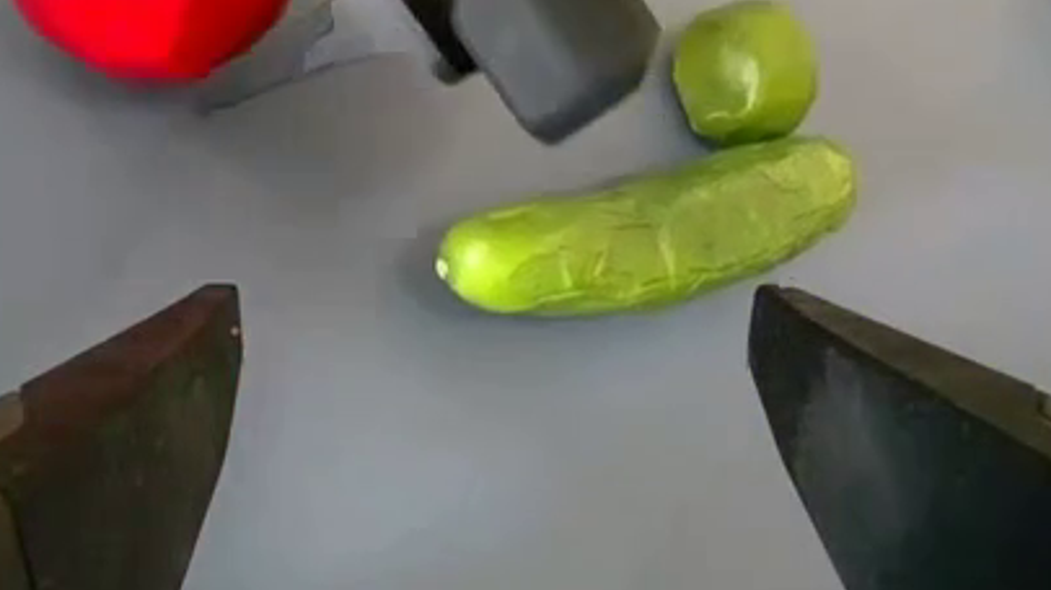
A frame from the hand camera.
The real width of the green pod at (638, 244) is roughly 4 cm.
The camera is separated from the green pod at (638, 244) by 23 cm.
